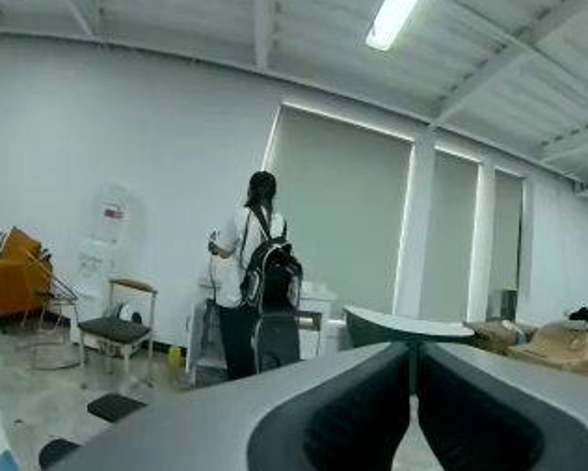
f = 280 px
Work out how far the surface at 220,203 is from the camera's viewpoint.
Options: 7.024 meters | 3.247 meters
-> 3.247 meters
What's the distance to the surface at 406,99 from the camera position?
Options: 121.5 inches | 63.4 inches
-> 121.5 inches
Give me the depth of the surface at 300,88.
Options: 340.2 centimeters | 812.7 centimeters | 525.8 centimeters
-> 340.2 centimeters
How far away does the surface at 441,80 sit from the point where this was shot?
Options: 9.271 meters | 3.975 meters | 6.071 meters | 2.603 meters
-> 2.603 meters
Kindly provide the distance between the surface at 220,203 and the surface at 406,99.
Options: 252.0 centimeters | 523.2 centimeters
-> 252.0 centimeters
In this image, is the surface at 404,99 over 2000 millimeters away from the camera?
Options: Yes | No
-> Yes
